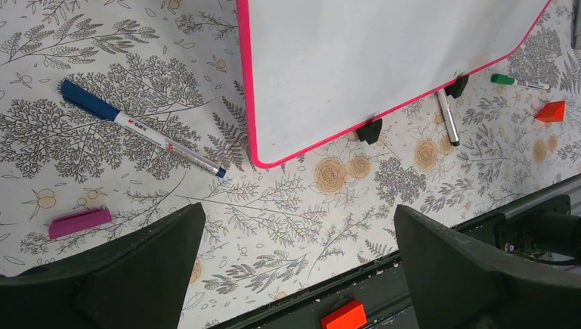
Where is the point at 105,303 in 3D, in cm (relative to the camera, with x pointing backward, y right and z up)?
(-7.7, -4.4, -3.3)

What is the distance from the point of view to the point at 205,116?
302 mm

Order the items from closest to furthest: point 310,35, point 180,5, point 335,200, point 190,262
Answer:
1. point 190,262
2. point 310,35
3. point 180,5
4. point 335,200

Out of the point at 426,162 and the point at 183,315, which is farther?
the point at 426,162

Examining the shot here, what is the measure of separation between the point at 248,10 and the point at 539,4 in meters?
0.399

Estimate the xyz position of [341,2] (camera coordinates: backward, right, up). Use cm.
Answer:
(-21.4, 3.3, 10.6)

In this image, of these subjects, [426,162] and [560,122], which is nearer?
[426,162]

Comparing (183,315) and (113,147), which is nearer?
(113,147)

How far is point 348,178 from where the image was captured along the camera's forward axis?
36.7 cm

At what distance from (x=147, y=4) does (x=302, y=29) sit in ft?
0.504

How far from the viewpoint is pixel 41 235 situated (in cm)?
25.4

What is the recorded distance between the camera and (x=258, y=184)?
1.064 feet

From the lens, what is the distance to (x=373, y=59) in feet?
0.909

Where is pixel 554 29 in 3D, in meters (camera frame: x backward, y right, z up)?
(-0.529, 0.445, 0.226)

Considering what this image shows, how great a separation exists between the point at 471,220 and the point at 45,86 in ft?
1.713

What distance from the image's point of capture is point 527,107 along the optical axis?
504mm

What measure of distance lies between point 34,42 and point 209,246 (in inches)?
8.33

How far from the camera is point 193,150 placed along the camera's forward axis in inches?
11.42

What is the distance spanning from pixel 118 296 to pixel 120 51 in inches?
9.78

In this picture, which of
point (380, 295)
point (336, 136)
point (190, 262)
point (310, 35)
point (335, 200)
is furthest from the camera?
point (380, 295)

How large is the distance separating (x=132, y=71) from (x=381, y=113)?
244mm

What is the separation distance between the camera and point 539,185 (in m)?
0.524

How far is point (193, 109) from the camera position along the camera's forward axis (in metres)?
0.298
